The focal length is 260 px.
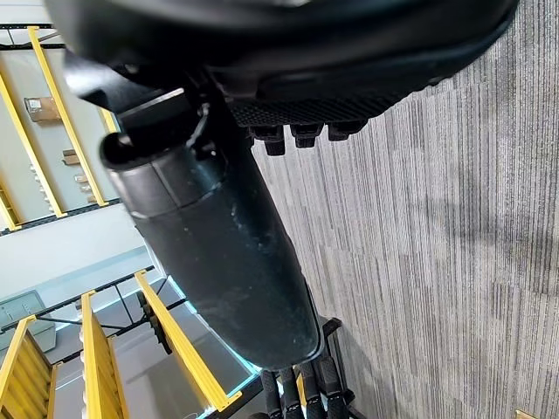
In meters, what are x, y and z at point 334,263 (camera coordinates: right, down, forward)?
(0.229, 0.182, 1.072)

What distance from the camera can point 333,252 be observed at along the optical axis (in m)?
1.058

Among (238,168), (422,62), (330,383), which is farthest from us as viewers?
(330,383)

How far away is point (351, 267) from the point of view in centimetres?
100.1

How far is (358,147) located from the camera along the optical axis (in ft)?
2.653

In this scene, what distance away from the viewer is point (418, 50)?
4.8 centimetres

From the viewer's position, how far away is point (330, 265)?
1091 mm

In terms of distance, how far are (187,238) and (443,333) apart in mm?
948

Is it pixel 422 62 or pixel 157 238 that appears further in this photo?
pixel 157 238

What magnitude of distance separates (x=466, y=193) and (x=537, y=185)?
0.407ft

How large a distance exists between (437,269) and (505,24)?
2.684 ft

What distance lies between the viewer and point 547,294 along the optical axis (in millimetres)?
554

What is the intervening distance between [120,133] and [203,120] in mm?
20

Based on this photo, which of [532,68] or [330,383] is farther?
[532,68]

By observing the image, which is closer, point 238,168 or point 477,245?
point 238,168

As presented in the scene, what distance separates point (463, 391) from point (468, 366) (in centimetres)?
10.6

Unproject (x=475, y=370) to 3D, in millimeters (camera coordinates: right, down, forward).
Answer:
(560, 431, 742)

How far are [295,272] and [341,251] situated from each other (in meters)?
0.963

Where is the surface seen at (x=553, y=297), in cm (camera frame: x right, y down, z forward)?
(58.0, 16.6, 54.6)

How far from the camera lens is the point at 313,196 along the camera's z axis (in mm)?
1051

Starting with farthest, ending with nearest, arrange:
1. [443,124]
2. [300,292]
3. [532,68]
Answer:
1. [443,124]
2. [532,68]
3. [300,292]

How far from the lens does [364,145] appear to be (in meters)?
0.789

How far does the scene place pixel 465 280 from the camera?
27.08 inches
